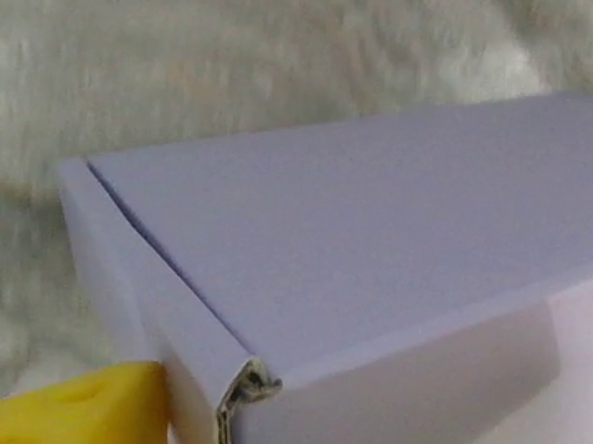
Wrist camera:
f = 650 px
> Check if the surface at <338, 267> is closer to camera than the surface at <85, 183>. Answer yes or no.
yes
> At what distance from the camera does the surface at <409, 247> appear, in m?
0.117
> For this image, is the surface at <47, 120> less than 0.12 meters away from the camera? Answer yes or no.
no
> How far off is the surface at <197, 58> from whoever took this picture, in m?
0.239
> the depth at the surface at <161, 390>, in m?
0.096
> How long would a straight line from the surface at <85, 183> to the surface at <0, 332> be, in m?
0.067
